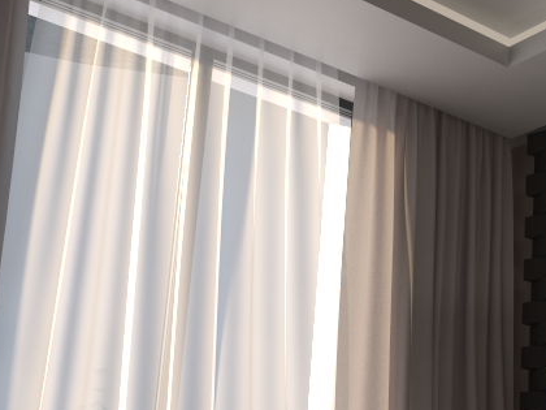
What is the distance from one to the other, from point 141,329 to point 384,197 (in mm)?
1269

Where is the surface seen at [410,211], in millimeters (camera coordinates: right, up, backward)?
(584, -28, -4824)

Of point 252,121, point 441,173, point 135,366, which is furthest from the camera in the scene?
point 441,173

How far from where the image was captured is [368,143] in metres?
4.78

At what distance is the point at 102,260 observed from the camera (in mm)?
3961

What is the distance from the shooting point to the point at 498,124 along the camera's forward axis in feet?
17.0

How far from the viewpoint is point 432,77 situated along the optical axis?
4740 mm

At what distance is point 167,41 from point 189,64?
119 millimetres

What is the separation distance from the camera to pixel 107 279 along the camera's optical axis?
3.97 metres

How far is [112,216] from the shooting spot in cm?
402

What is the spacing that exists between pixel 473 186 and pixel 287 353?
1.26 m

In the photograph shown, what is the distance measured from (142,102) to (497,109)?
1.71m

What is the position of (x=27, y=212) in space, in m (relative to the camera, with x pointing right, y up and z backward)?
(-0.80, -0.03, -3.84)

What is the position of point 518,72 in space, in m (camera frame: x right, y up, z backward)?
(1.00, 0.54, -4.60)

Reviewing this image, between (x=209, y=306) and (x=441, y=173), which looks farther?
(x=441, y=173)

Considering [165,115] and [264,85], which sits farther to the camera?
[264,85]

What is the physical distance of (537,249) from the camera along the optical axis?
16.7 ft

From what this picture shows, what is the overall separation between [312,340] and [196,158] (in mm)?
839

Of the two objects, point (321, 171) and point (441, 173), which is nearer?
point (321, 171)

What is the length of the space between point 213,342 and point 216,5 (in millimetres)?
1242

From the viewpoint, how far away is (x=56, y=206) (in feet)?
12.7

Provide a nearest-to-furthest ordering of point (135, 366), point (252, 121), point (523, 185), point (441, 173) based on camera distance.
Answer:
point (135, 366)
point (252, 121)
point (441, 173)
point (523, 185)

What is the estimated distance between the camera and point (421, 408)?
466 centimetres
